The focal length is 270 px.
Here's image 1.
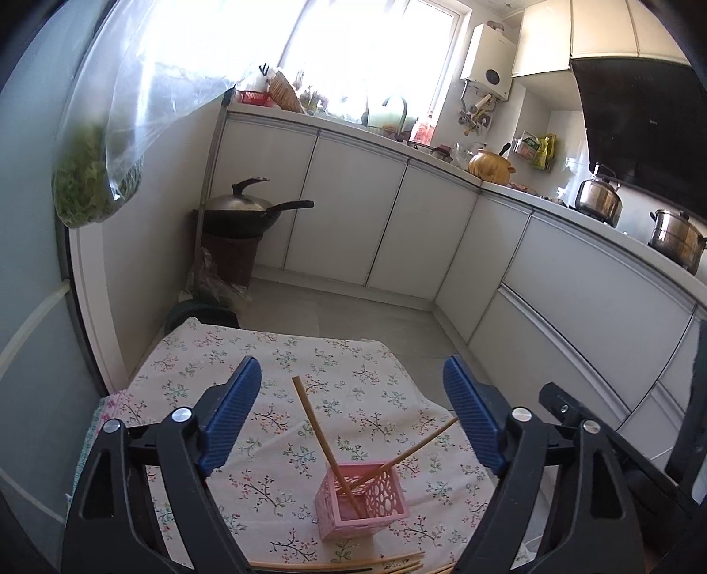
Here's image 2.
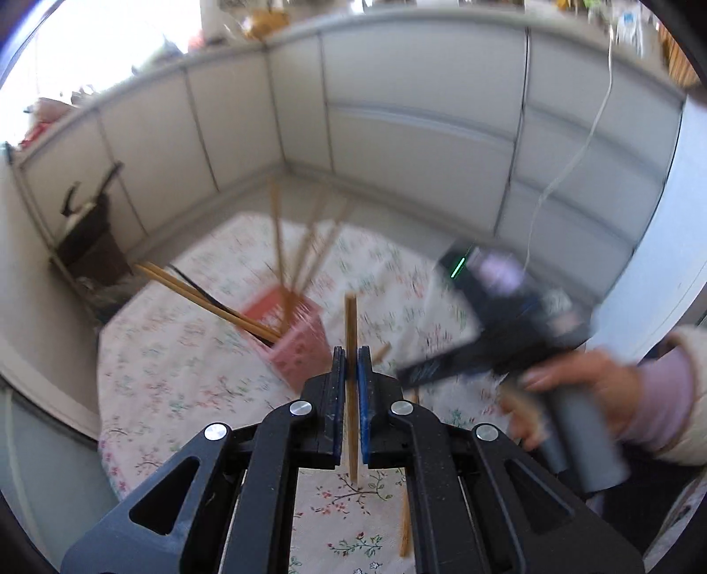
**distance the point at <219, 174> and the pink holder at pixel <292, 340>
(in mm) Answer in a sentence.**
The vector from the point at <219, 174> to the pink holder at pixel <292, 340> has a length of 1193mm.

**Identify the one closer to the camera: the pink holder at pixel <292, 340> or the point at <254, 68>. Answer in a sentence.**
Between the point at <254, 68> and the pink holder at pixel <292, 340>, the nearer to the camera turns out to be the pink holder at pixel <292, 340>.

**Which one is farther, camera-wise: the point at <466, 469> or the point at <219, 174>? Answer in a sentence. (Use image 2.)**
In terms of distance to the camera, between the point at <466, 469> and the point at <219, 174> the larger belongs to the point at <219, 174>.

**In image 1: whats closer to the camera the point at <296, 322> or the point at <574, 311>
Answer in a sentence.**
Of the point at <296, 322> and the point at <574, 311>, nearest the camera position is the point at <574, 311>.

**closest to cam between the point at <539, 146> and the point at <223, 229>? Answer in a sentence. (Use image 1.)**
From the camera's viewpoint, the closer of the point at <539, 146> and the point at <223, 229> is the point at <223, 229>.

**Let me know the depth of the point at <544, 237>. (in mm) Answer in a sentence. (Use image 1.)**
Measured from the camera, the point at <544, 237> is 789mm away.

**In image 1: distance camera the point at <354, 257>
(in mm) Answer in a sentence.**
The picture puts the point at <354, 257> at a depth of 1277mm.

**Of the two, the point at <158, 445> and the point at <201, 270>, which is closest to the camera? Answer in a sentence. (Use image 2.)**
In the depth comparison of the point at <158, 445> and the point at <201, 270>, the closer one is the point at <158, 445>.

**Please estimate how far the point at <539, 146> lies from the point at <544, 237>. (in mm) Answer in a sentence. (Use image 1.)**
Measured point to point, the point at <539, 146> and the point at <544, 237> are 928mm apart.

